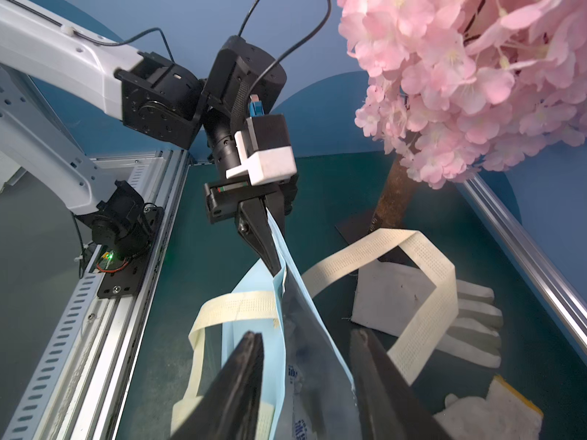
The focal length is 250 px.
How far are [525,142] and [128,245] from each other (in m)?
0.640

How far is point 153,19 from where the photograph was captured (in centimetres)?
51.6

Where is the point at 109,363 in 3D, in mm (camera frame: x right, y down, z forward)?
(-294, 212, 420)

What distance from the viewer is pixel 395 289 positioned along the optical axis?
47.5 cm

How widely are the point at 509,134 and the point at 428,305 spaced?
0.201 meters

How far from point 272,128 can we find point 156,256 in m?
0.459

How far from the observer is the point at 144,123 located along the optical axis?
27.0 centimetres

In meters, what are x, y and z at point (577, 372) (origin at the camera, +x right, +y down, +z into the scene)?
(0.458, 0.230, 0.396)

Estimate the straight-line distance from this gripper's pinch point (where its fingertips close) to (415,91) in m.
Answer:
0.188

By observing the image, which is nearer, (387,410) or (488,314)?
(387,410)

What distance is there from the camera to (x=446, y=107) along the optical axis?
18.4 cm

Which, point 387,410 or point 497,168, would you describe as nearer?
point 387,410

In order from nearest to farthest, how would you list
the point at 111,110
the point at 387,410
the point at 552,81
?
the point at 387,410, the point at 552,81, the point at 111,110

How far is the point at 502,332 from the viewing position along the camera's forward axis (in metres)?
0.433

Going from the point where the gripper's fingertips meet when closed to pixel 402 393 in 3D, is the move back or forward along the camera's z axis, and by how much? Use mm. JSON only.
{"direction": "back", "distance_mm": 37}

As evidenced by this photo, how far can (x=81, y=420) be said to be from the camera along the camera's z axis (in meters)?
0.379

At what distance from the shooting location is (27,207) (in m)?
0.627

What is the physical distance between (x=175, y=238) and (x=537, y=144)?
63.5 centimetres

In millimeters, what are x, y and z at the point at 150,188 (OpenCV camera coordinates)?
(-374, -79, 660)

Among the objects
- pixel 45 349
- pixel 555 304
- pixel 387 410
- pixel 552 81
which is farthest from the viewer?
pixel 45 349

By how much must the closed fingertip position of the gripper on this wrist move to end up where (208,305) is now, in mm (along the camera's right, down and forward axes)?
(-90, 36, 164)

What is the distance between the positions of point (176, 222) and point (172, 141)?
357 mm

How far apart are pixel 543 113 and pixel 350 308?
372mm

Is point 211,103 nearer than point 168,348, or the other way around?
point 211,103

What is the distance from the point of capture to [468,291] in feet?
1.533

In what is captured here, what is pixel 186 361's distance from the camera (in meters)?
0.421

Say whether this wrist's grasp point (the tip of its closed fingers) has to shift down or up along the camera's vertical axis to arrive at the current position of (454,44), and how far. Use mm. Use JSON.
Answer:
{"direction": "up", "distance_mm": 156}
